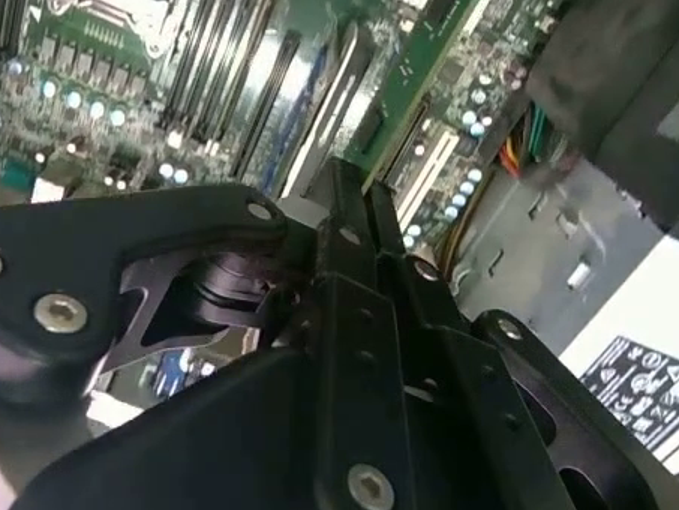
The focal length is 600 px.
Query: Between point [138, 99] and point [197, 500], what's the distance (m)? Digits only.
Result: 0.313
Query: depth of point [224, 77] relative to point [212, 290], how much more
Measure in m. Digits only.
Result: 0.216
Query: Determine whether point [197, 500] is positioned farther from the camera than point [439, 294].
Result: No
